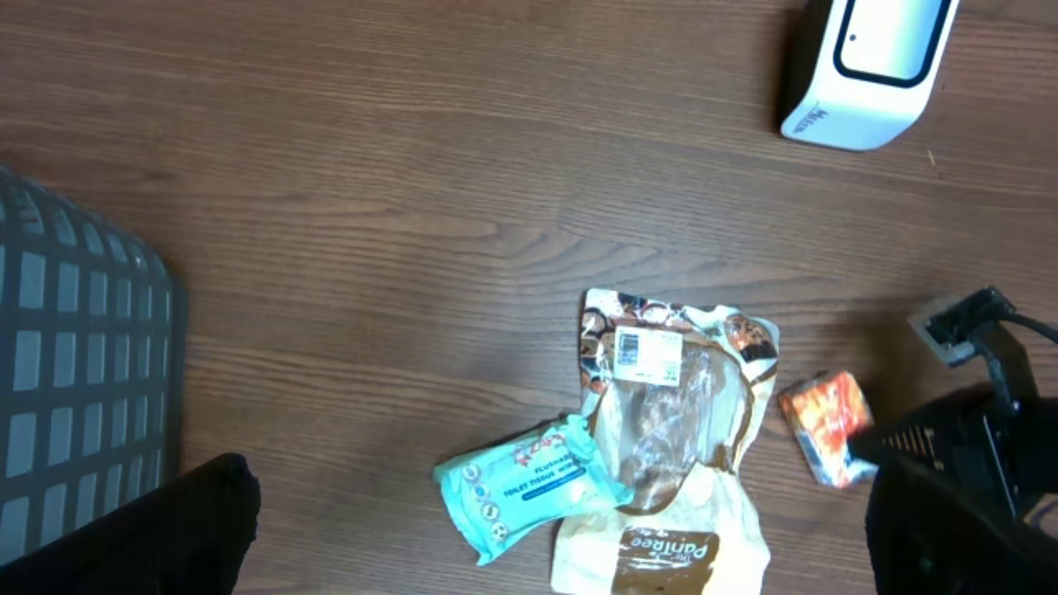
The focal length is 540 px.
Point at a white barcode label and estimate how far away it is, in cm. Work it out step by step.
Location: (648, 349)
Edges: (615, 351), (679, 359)
Size in pixels = sqrt((679 - 615)**2 + (359 - 351)**2) = 64 px
Physical size ~ 4.7 cm
Depth = focal length * physical size / size in pixels = 540 * 4.7 / 64 = 39.7 cm
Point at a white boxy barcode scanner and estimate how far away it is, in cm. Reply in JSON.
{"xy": [868, 43], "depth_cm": 38.1}
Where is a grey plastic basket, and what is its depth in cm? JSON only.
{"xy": [93, 299], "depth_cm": 28.4}
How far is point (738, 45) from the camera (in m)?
0.454
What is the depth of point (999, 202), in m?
0.456
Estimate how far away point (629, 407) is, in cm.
40.2
